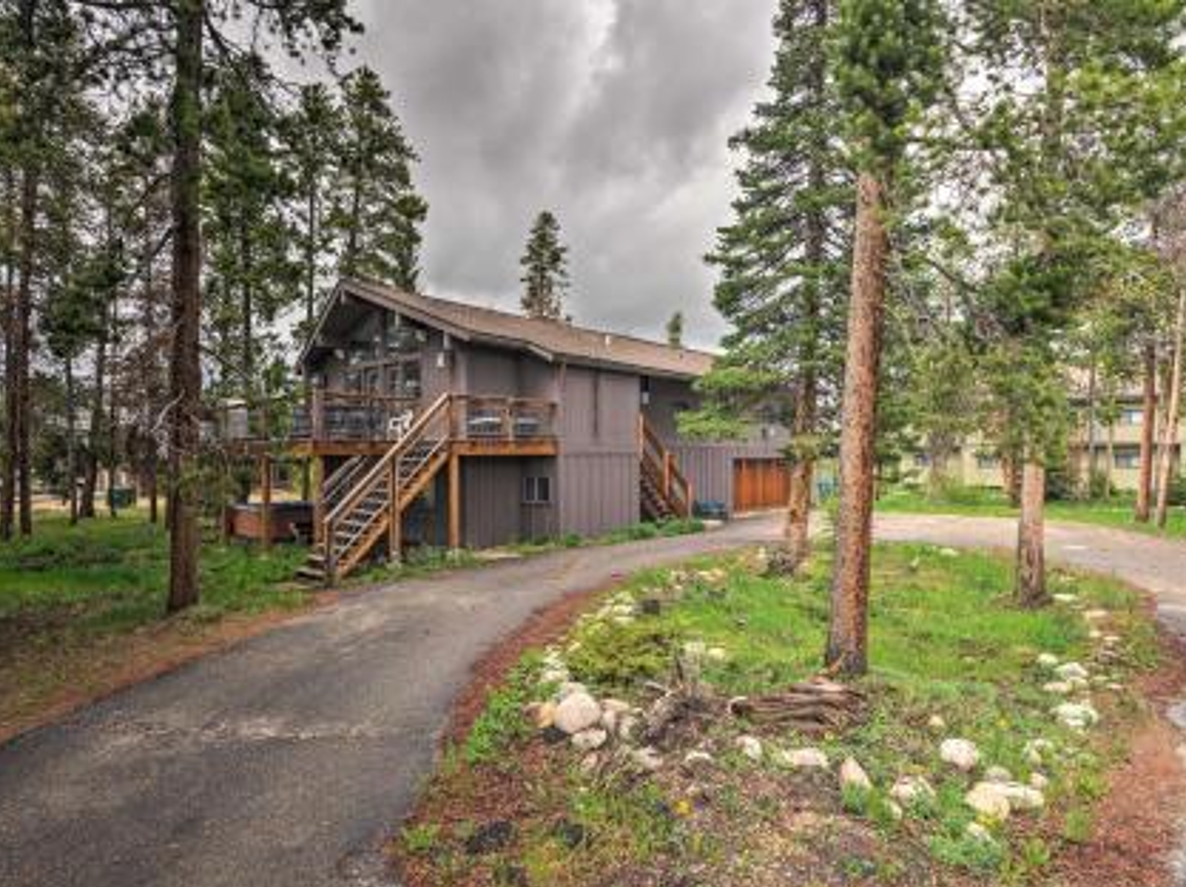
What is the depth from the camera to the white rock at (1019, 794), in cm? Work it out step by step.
Edges: (998, 786), (1044, 798)
True span across the line of sight: about 36.4 cm
Span in the image = sqrt((1044 - 998)^2 + (798 - 786)^2) = 48 px
Focal length: about 640 px
Depth = focal length * true span / span in the image = 640 * 36.4 / 48 = 485.3 cm
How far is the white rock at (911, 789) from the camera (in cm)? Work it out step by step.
Edges: (888, 793), (933, 789)
True span across the line of sight: about 34.2 cm
Span in the image = sqrt((933 - 888)^2 + (793 - 789)^2) = 45 px
Depth = focal length * true span / span in the image = 640 * 34.2 / 45 = 486.4 cm
